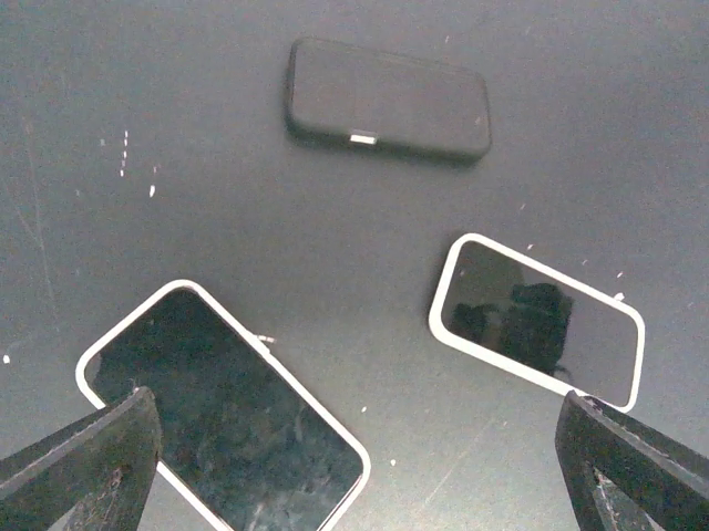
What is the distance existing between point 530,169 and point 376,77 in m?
0.137

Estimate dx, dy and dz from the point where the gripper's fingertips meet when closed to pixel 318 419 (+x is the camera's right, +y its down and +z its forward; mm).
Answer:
(-21, 49, 139)

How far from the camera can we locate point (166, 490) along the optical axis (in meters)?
0.217

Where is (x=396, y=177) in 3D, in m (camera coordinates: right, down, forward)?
(0.028, -0.063, 0.304)

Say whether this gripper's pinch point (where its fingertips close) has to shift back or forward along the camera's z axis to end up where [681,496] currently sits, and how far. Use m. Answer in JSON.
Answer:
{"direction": "back", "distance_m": 0.036}

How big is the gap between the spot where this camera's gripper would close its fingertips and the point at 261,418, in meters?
0.149

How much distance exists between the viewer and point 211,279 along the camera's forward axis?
25.3 centimetres

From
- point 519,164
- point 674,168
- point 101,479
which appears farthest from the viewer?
point 674,168

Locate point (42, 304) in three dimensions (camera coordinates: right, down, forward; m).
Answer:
(-0.166, 0.019, 0.228)

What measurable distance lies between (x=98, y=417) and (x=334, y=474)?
175 millimetres

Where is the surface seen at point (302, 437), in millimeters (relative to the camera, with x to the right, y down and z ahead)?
(-28, 90, 230)

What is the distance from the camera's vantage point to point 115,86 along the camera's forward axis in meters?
0.273

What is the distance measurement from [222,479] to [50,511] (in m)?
0.168

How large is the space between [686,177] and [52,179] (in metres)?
0.482

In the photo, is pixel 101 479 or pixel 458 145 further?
pixel 458 145

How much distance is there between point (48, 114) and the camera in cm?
25.7

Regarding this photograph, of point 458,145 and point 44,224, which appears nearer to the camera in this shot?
point 44,224

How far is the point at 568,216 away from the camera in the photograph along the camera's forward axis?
33.2cm

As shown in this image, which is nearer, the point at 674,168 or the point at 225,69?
the point at 225,69

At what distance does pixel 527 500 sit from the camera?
0.858 ft

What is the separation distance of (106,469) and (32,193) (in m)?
0.229

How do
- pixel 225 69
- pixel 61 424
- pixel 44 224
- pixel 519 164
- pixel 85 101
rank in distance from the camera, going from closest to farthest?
pixel 61 424, pixel 44 224, pixel 85 101, pixel 225 69, pixel 519 164

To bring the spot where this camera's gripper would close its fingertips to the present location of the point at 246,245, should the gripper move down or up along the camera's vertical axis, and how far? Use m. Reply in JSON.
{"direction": "up", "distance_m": 0.047}

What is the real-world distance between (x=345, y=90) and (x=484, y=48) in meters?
0.144

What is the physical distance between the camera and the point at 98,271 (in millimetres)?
240

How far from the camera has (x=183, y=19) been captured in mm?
298

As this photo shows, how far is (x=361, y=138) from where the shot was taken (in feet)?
0.971
